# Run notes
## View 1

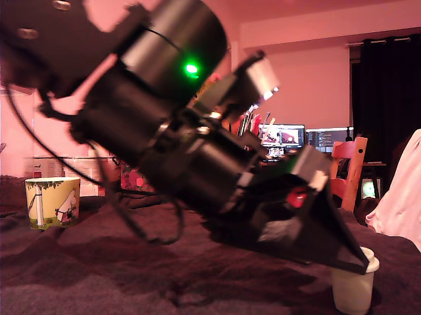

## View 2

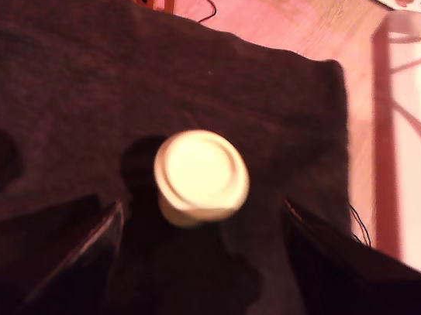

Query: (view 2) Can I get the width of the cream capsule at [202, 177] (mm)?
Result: About 36 mm
